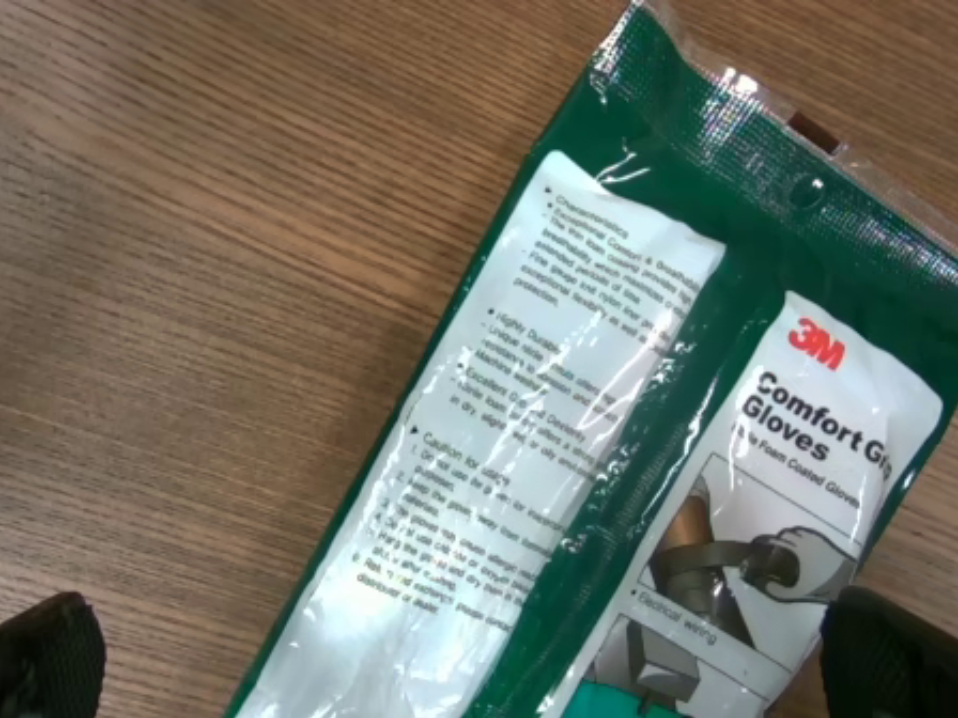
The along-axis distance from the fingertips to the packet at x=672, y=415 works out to eight centimetres.
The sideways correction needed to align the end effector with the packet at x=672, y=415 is five centimetres right.
